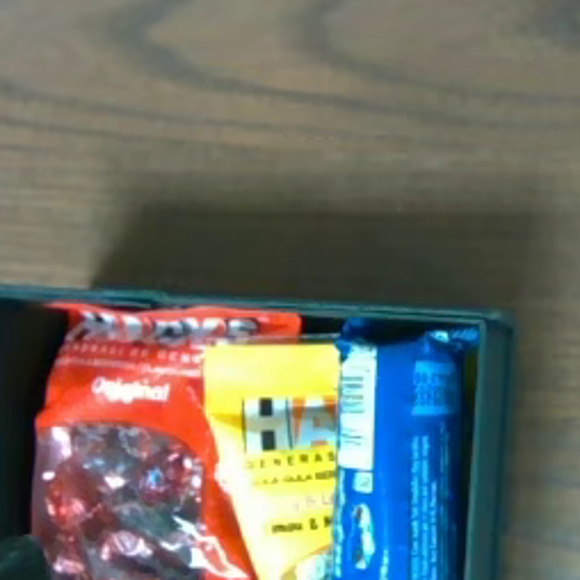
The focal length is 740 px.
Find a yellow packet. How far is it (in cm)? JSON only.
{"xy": [272, 382], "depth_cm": 27.8}
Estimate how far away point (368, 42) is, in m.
0.323
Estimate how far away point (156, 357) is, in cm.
29.5
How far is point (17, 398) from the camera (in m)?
0.295
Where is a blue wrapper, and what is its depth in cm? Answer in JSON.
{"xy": [398, 528], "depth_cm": 23.6}
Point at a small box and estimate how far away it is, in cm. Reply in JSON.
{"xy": [7, 339], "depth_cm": 28.8}
